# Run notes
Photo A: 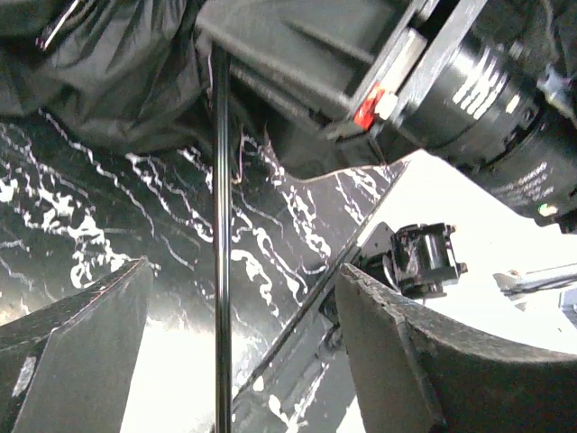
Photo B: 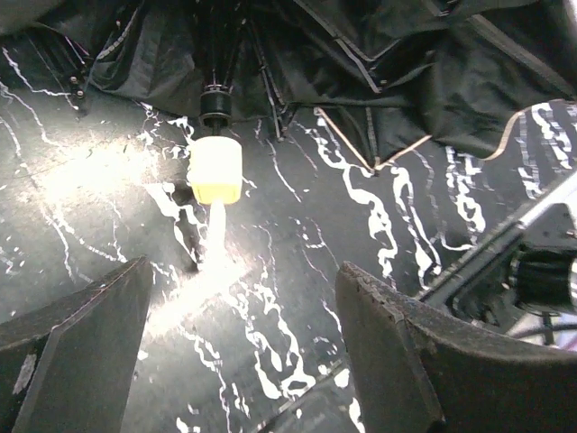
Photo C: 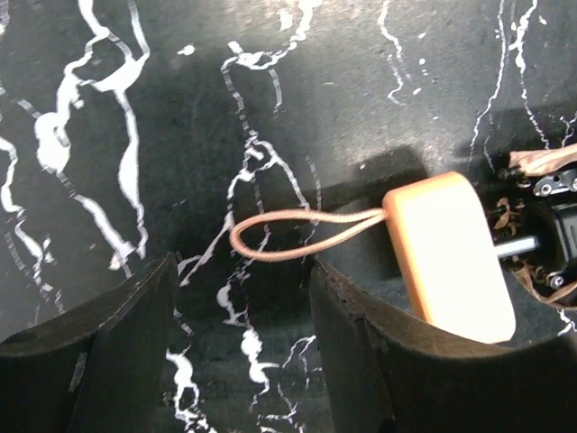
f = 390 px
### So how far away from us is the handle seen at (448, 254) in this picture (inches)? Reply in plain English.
The estimated depth of the handle seen at (448, 254) from the camera is 4.7 inches.

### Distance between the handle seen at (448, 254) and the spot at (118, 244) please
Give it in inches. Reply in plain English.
Going straight from the handle seen at (448, 254) to the spot at (118, 244) covers 4.5 inches.

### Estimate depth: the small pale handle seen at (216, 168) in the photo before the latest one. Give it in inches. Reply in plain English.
From the lens, the small pale handle seen at (216, 168) in the photo before the latest one is about 7.7 inches away.

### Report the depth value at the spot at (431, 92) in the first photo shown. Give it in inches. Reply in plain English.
Looking through the camera, the spot at (431, 92) in the first photo shown is about 7.4 inches away.

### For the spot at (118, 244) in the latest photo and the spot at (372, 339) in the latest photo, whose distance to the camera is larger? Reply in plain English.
Out of the spot at (118, 244) in the latest photo and the spot at (372, 339) in the latest photo, the one further from the camera is the spot at (118, 244) in the latest photo.

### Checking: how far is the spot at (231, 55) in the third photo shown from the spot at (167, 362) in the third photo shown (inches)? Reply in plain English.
Between the spot at (231, 55) in the third photo shown and the spot at (167, 362) in the third photo shown, the distance is 5.0 inches.

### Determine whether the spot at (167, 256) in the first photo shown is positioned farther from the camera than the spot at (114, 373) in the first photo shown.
Yes

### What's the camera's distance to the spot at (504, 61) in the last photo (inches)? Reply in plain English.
Seen from the camera, the spot at (504, 61) in the last photo lies at a depth of 5.2 inches.

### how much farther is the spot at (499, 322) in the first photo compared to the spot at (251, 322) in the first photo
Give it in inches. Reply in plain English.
The depth of the spot at (499, 322) in the first photo minus the depth of the spot at (251, 322) in the first photo comes out to 10.5 inches.

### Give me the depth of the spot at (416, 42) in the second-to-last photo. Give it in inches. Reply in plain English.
The depth at the spot at (416, 42) in the second-to-last photo is 12.0 inches.

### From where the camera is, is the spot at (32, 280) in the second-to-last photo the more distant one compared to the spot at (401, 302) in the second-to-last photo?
Yes

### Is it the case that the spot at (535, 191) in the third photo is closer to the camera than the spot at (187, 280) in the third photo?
Yes

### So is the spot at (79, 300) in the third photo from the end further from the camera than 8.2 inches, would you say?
No

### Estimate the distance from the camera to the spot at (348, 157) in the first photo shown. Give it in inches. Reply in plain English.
From the lens, the spot at (348, 157) in the first photo shown is about 16.1 inches away.

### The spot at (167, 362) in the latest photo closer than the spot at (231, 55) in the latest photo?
No

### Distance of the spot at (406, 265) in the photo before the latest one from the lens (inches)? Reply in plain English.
The distance between the lens and the spot at (406, 265) in the photo before the latest one is 14.0 inches.

